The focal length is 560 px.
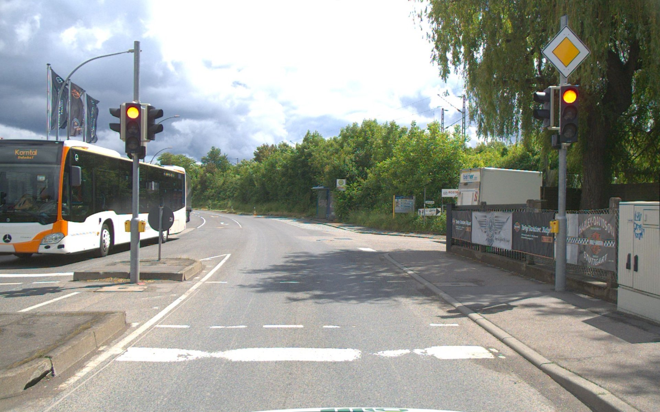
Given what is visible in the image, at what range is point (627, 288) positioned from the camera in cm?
716

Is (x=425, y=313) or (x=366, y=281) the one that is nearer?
(x=425, y=313)

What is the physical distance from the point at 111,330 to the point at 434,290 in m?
5.48

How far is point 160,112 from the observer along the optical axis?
33.6 ft

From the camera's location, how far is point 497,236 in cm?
1317

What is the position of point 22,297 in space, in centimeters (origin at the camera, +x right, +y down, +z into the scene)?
(-495, 143, 878)

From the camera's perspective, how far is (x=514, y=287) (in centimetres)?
965

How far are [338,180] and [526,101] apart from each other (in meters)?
27.3

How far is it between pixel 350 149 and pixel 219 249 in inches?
1197

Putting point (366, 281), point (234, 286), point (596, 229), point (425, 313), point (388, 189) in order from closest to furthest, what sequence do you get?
point (425, 313) → point (596, 229) → point (234, 286) → point (366, 281) → point (388, 189)

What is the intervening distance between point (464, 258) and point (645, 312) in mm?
7881

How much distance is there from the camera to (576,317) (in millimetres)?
7000

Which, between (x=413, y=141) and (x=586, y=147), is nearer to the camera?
(x=586, y=147)

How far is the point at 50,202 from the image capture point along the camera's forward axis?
14.5 meters

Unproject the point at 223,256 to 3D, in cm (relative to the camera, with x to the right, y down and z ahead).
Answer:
(-317, 147, 1570)

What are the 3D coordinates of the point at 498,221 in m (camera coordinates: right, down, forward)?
(3.85, 0.43, 13.06)

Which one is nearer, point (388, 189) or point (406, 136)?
point (388, 189)

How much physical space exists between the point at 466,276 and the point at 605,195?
1190cm

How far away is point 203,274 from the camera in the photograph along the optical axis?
11.8 metres

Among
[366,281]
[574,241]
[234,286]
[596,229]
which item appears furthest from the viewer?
[366,281]

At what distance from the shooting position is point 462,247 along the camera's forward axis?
16002 mm

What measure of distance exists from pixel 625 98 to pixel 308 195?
1746 inches

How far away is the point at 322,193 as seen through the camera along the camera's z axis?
53.8 meters
